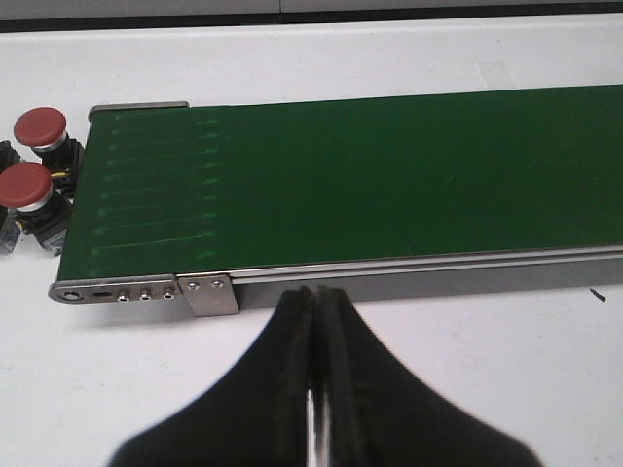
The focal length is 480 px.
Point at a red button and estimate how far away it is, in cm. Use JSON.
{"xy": [42, 125], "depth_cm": 36.6}
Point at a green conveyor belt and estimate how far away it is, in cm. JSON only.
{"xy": [200, 189], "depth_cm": 34.5}
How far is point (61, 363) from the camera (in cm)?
34.5
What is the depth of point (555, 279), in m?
0.39
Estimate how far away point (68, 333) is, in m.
0.36
